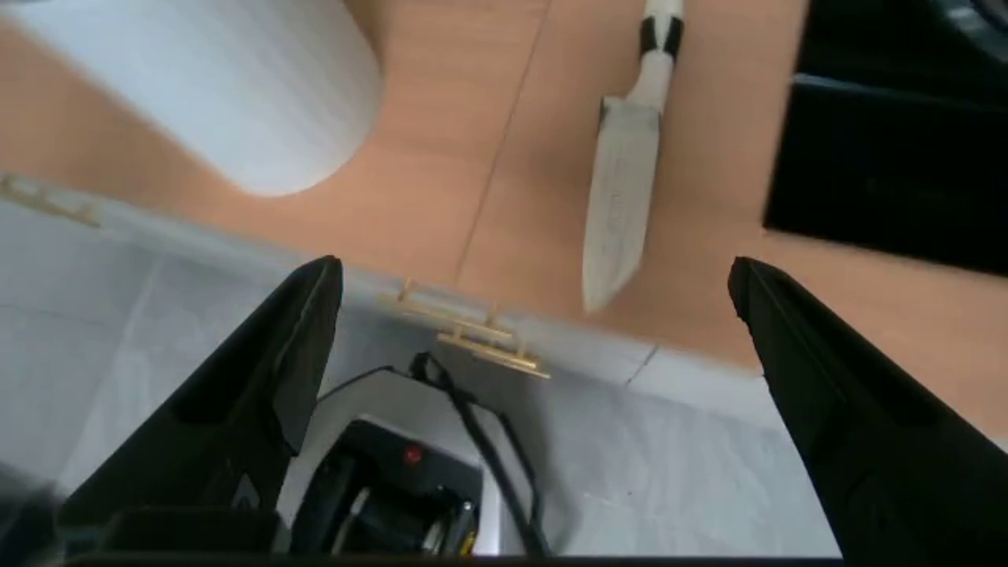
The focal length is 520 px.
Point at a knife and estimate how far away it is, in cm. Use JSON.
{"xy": [632, 115], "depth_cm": 37.6}
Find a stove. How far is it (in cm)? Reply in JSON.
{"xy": [890, 174], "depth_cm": 34.6}
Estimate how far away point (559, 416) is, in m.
1.04
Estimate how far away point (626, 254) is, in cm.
35.8
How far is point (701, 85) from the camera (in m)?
0.38
